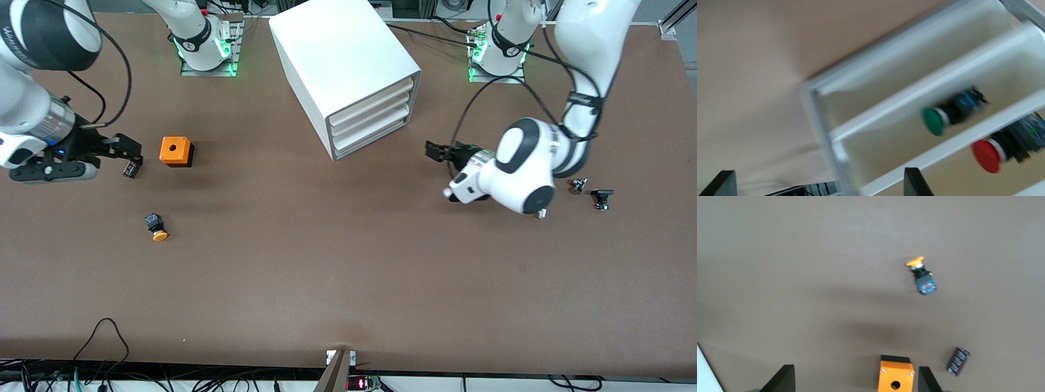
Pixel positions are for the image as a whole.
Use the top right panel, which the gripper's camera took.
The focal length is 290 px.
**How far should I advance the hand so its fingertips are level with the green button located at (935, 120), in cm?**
17.6

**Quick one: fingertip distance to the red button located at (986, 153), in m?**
0.209

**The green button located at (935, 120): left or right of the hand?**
right

